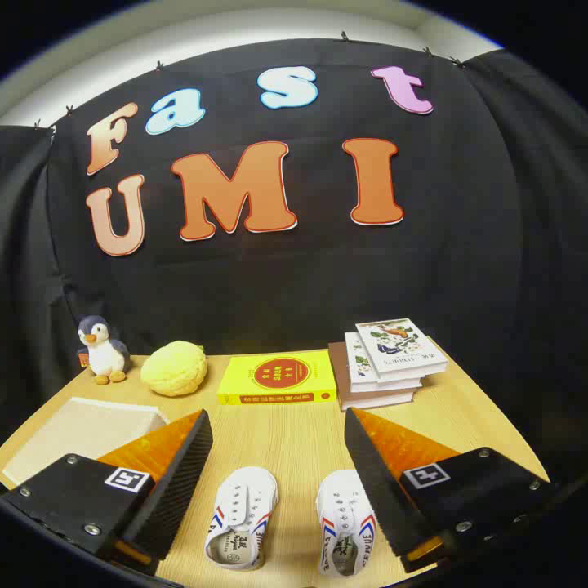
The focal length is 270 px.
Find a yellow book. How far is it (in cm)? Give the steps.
Location: (277, 378)
Endpoints: (222, 381), (332, 375)
Span in pixels = sqrt((332 - 222)**2 + (381 - 375)**2) = 110 px
Physical span ~ 24.8 cm
Distance from the camera = focal length * physical span / span in pixels = 270 * 24.8 / 110 = 60.9 cm
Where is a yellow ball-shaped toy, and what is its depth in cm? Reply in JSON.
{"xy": [175, 366], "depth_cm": 57.3}
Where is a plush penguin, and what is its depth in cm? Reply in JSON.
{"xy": [109, 356], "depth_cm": 65.7}
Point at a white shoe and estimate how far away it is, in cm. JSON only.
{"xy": [247, 492], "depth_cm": 27.1}
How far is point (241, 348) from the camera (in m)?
0.89
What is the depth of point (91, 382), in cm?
64.5
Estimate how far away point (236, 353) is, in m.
0.90
